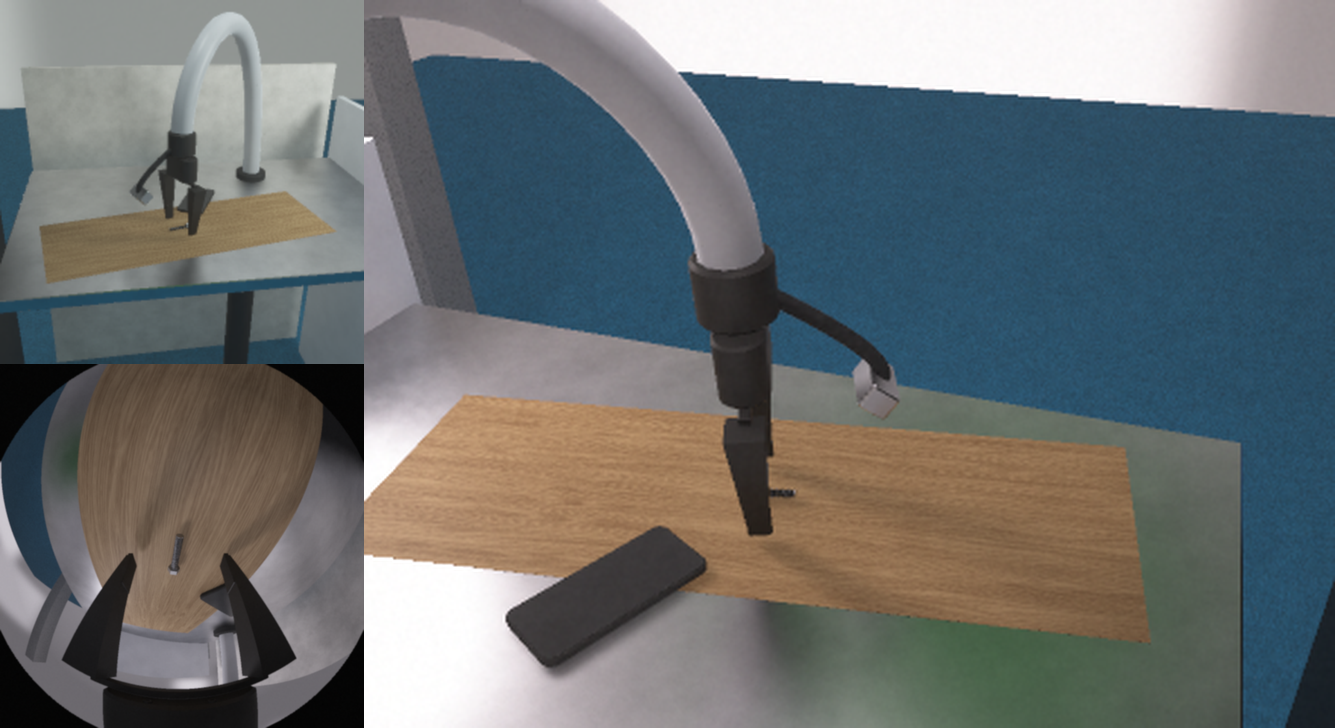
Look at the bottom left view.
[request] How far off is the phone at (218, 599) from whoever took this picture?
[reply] Approx. 0.189 meters
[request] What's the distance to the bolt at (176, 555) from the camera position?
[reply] Approx. 0.128 meters
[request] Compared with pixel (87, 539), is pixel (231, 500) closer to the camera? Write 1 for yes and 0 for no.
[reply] 1
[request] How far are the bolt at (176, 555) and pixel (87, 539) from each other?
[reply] Approx. 0.118 meters
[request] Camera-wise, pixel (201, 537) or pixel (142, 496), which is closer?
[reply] Pixel (142, 496)
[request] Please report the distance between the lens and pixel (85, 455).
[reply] Approx. 0.069 meters
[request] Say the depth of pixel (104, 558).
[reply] Approx. 0.148 meters
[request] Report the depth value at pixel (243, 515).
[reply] Approx. 0.108 meters
